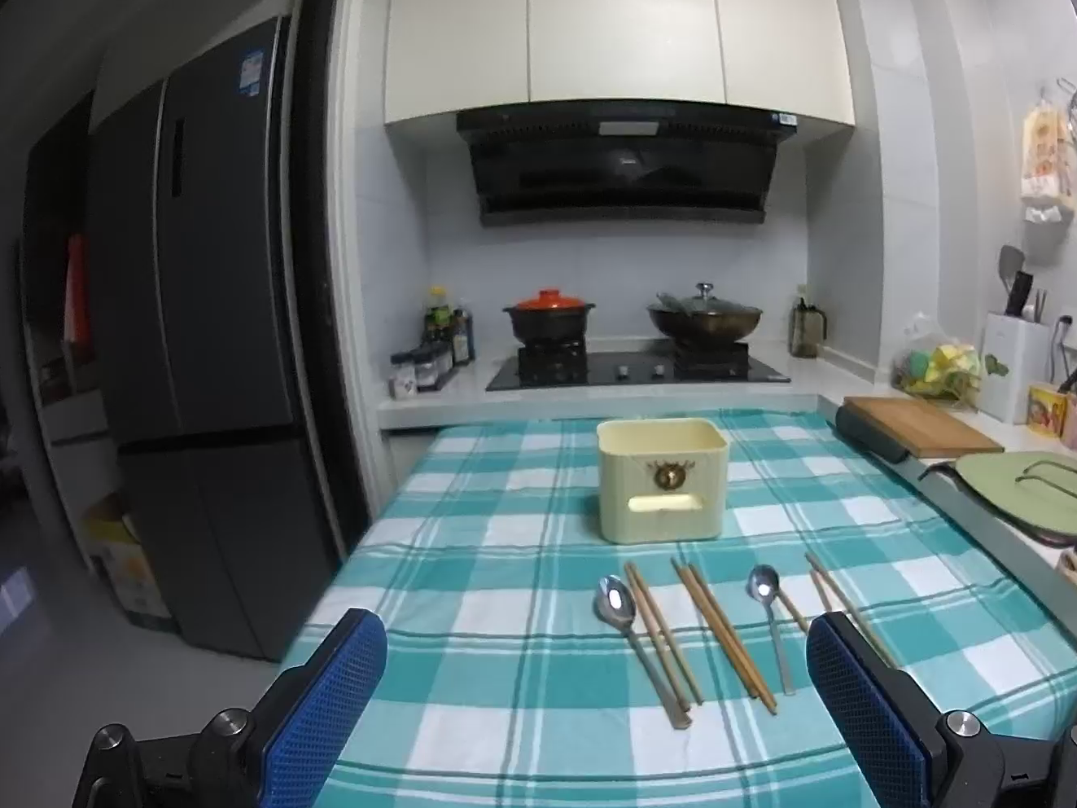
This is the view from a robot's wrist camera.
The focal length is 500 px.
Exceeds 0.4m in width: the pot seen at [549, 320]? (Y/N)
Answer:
N.
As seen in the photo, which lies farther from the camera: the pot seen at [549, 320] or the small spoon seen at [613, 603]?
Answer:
pot
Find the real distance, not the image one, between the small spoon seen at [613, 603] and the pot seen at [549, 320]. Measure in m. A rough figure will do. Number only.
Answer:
0.91
